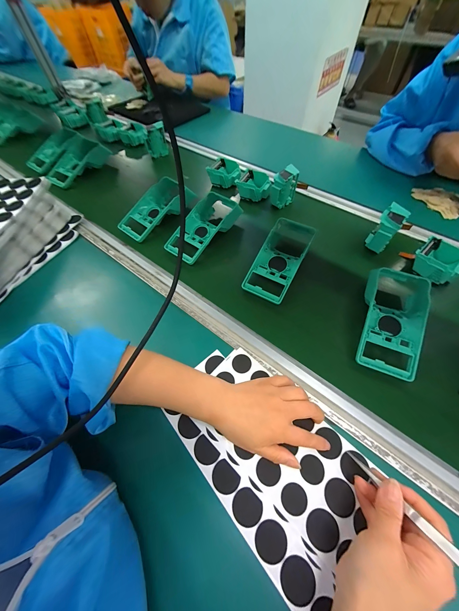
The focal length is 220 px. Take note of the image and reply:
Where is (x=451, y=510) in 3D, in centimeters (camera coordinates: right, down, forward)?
(25.6, 23.6, 25.1)

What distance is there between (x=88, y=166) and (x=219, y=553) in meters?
0.887

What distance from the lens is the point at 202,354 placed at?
1.142 ft

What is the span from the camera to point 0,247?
15.67 inches

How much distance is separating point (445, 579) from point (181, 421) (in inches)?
10.82

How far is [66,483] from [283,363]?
0.934 ft

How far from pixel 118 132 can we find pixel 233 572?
3.454 ft

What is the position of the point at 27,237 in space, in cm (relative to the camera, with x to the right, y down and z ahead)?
(-40.9, -13.7, 44.1)

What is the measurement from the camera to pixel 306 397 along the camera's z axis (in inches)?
10.75

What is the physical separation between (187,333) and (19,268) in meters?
0.371

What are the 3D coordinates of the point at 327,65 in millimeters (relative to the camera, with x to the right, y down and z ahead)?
(493, -1212, 1099)

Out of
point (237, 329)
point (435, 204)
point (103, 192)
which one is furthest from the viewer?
point (103, 192)

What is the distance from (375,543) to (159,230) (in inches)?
22.72

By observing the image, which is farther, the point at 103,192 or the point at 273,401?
the point at 103,192

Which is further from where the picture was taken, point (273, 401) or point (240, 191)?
point (240, 191)

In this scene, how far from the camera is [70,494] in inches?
7.55

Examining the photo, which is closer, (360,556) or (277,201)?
(360,556)

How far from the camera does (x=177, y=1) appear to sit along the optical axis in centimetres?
73.6

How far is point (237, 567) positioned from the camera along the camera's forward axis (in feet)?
0.750

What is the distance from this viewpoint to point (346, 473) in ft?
0.871

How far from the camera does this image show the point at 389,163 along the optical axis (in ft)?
2.090

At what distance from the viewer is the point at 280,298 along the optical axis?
0.394 m

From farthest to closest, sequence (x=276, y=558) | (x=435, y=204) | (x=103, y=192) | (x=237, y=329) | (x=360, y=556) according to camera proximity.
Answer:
(x=103, y=192) → (x=435, y=204) → (x=237, y=329) → (x=276, y=558) → (x=360, y=556)
